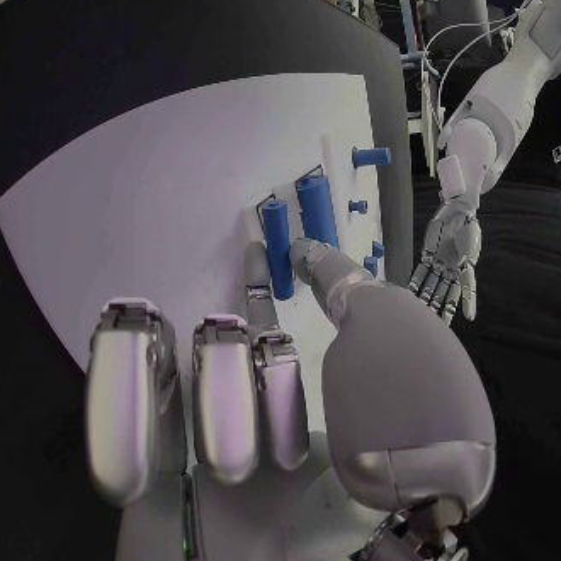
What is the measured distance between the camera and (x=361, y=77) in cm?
27.5

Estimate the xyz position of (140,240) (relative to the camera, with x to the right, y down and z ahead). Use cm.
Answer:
(-6.8, -1.6, 10.1)

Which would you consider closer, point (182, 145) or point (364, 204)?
point (182, 145)

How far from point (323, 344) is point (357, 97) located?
26.3 centimetres

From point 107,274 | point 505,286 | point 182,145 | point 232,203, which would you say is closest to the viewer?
point 107,274

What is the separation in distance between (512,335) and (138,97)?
1.333m

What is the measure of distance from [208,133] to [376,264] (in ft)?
0.827

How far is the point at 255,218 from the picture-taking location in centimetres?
15.6

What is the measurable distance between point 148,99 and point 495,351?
4.055ft

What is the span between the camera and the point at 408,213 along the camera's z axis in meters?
0.552

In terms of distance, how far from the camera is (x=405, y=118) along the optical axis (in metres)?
0.498

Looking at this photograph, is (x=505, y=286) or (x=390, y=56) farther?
(x=505, y=286)

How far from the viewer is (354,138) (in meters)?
0.256

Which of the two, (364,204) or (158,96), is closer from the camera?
(158,96)

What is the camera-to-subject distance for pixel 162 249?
0.360ft

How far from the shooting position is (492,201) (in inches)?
56.66

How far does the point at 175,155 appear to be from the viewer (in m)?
0.111

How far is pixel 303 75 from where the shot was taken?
0.181 meters

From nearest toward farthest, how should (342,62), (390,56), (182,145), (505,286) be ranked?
(182,145) → (342,62) → (390,56) → (505,286)

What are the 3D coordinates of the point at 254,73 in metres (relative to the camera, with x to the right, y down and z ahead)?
(-0.022, -0.120, 0.143)

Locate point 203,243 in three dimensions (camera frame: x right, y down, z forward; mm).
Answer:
(-44, -17, 128)

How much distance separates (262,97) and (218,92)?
1.53 inches

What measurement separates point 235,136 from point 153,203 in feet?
0.209
